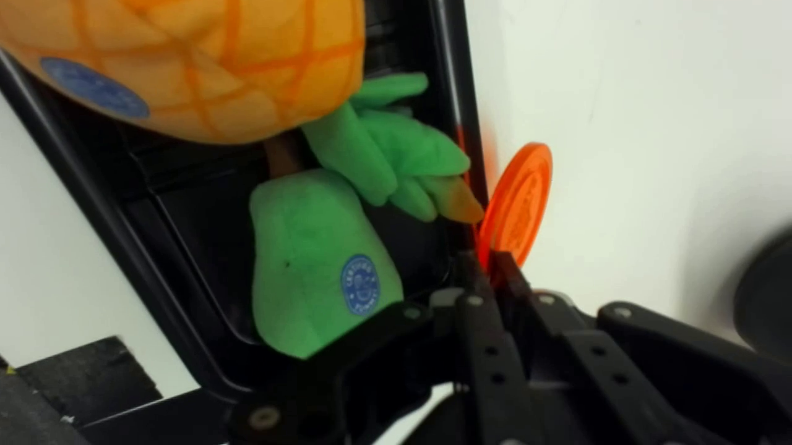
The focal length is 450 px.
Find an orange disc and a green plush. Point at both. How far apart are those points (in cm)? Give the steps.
Orange disc: at (504, 215), depth ≈ 17.6 cm
Green plush: at (325, 275), depth ≈ 15.9 cm
Offset in the image plane ≈ 7.0 cm
Depth offset = 17.6 - 15.9 = 1.7 cm
Distance = √(offset in the image plane² + depth offset²) = √(7.0² + 1.7²) = 7.2 cm
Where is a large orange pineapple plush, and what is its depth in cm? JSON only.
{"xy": [215, 72], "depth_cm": 9.9}
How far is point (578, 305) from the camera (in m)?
0.300
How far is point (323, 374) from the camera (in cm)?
9.7
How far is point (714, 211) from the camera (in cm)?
29.1
